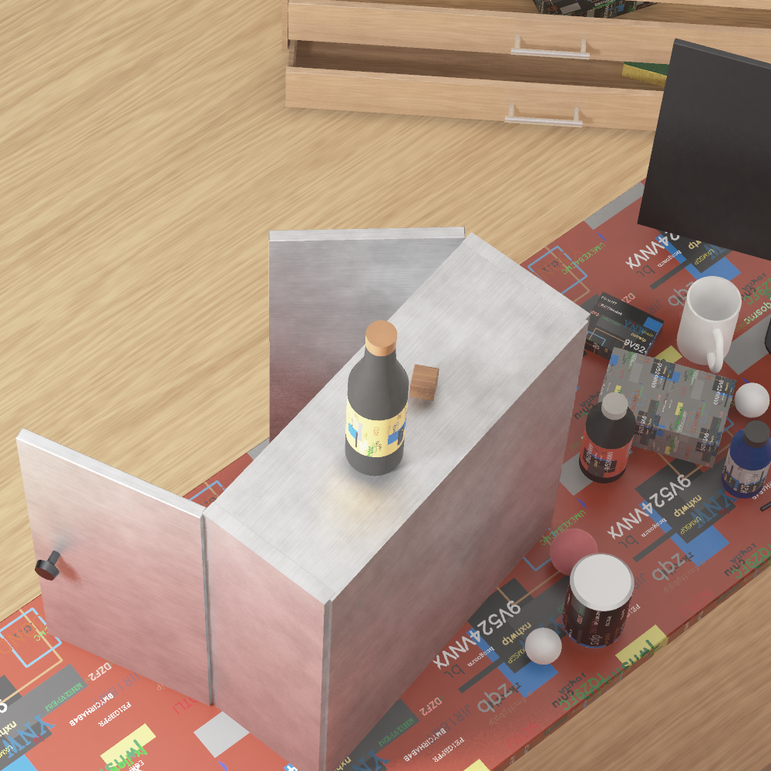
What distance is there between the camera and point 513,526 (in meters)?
3.232

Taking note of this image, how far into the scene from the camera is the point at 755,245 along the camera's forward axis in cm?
345.9

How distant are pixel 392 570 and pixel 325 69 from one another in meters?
1.765

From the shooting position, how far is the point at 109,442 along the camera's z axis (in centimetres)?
429.7

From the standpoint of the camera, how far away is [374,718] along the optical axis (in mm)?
3222

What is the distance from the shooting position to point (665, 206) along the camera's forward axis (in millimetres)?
3447

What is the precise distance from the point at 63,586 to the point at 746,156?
3.085 feet

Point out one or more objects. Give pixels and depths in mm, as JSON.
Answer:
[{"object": "box", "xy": [621, 328], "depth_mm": 3495}, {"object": "bottle", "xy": [607, 439], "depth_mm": 3324}]

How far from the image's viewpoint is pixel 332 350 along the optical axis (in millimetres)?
3211

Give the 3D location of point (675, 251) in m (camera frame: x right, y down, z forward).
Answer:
(0.369, -0.170, 3.584)

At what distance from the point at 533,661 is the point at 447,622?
0.116 m

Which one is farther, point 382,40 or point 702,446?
point 382,40

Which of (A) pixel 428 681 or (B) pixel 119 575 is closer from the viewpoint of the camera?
(B) pixel 119 575

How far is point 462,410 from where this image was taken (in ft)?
9.550

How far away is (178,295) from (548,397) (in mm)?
1507

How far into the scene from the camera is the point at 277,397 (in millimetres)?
3299

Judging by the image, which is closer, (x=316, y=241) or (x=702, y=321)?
(x=316, y=241)

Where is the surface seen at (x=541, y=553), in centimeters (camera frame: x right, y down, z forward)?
(18.6, 20.1, 336.3)
